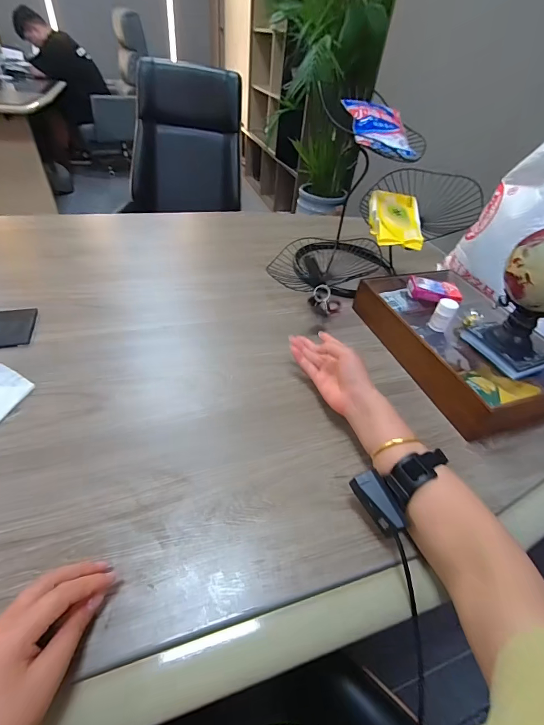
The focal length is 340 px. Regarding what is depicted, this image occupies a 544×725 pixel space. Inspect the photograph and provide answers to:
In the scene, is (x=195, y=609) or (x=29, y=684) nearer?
(x=29, y=684)

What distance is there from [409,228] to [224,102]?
1.526 m

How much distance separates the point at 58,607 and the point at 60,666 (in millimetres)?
41

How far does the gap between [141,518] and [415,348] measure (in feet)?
1.582

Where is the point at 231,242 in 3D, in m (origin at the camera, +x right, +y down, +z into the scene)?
(-0.123, -0.366, 1.045)

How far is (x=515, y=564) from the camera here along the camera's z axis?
0.312m

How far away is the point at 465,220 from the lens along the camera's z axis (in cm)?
74.6

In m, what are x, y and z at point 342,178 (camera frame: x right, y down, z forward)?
(0.446, -1.166, 2.171)

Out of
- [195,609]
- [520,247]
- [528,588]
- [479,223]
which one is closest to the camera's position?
[528,588]

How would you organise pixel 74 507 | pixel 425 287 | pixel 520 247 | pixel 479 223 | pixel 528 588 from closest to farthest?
1. pixel 528 588
2. pixel 74 507
3. pixel 520 247
4. pixel 425 287
5. pixel 479 223

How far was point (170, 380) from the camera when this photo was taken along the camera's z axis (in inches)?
22.30

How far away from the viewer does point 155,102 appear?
168.0 cm

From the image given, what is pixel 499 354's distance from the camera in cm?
53.2

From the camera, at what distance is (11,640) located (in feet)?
0.846

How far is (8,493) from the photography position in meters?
0.397

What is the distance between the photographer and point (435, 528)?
361 mm

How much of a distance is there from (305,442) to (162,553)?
0.223m

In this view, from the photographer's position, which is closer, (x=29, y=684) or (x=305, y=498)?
(x=29, y=684)

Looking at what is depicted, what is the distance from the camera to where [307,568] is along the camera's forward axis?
1.220 feet

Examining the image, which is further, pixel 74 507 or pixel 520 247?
pixel 520 247

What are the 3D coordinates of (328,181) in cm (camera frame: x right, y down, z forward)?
(36.6, -116.6, 220.9)

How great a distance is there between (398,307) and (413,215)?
0.750 ft

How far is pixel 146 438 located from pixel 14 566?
0.182 m
